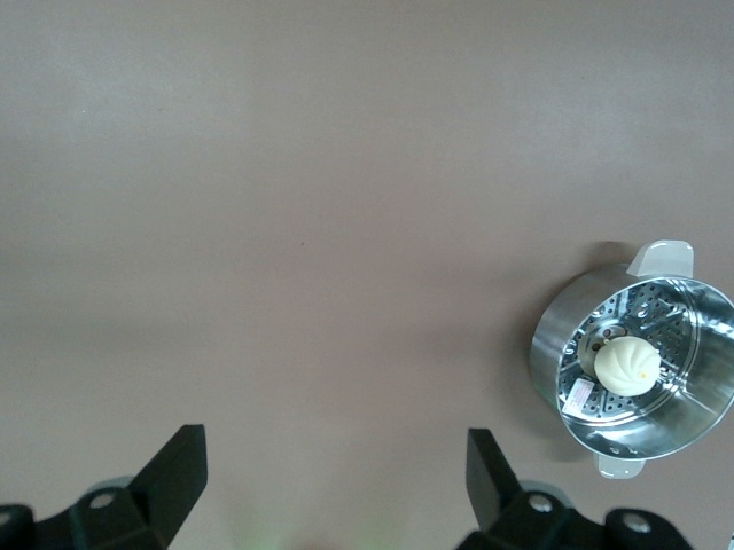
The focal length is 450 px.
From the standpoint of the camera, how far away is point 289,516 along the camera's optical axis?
62.8cm

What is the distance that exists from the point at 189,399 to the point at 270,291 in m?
0.182

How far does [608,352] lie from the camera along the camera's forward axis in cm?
57.0

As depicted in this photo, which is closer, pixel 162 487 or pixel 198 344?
pixel 162 487

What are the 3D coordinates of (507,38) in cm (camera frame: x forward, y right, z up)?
(49.1, 15.3, 26.6)

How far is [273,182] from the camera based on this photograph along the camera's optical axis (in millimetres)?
512

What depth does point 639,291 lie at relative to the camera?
0.571 meters

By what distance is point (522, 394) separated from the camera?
60.4 centimetres

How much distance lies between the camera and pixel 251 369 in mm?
568

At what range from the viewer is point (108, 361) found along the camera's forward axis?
0.553m

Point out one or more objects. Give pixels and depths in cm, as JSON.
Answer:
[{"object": "small perforated shiny steel steamer", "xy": [679, 415], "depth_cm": 56.7}]

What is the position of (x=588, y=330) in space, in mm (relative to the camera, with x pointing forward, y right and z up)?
(585, 290, -71)

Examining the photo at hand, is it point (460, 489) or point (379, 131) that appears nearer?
point (379, 131)

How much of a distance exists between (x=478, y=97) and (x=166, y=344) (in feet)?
1.570

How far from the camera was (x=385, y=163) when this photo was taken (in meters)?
0.515

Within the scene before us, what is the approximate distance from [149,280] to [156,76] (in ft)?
0.757

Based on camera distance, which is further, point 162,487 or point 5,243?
point 5,243

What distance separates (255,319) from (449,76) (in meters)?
0.366
